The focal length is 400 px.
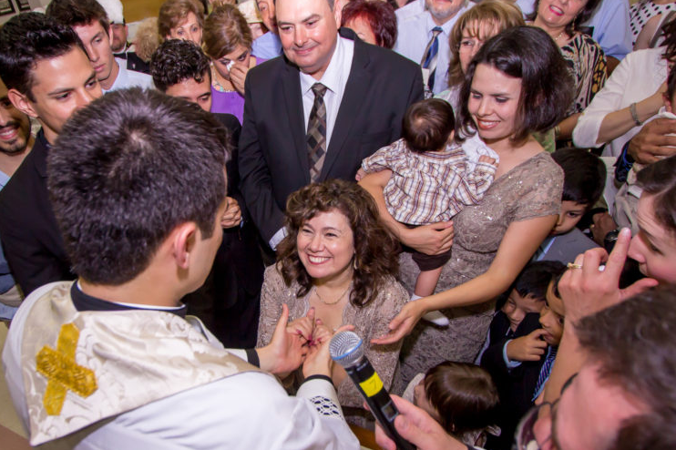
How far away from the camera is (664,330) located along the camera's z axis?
0.62 meters

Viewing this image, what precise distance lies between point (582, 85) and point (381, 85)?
176cm

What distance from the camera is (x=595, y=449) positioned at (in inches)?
24.8

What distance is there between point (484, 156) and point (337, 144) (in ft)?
2.52

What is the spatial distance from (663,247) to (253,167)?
6.37 feet

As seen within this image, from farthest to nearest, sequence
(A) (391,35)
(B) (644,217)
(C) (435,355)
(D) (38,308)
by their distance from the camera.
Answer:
(A) (391,35) > (C) (435,355) > (B) (644,217) > (D) (38,308)

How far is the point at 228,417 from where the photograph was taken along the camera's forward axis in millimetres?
783

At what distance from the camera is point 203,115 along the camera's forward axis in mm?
1027

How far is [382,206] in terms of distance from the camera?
2.21 m

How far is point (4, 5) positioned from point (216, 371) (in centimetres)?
1013

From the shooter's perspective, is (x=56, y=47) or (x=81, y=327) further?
(x=56, y=47)

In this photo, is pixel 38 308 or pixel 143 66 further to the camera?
pixel 143 66

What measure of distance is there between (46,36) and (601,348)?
216 centimetres

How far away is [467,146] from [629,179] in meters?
1.11

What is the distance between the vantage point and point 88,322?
0.81 m

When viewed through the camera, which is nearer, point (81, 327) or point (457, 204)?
point (81, 327)

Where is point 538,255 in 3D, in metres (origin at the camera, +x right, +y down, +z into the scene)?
(1.20, 0.19, 2.50)

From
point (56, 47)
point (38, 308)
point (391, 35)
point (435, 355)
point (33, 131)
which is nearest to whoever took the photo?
point (38, 308)

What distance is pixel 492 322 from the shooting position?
2.51 meters

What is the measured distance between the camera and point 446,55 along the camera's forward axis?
3.80 m

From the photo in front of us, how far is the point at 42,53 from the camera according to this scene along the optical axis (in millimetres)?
1659

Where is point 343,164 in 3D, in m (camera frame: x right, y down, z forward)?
(0.03, -0.33, 2.33)

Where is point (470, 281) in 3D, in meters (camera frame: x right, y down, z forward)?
(0.60, 0.27, 1.88)
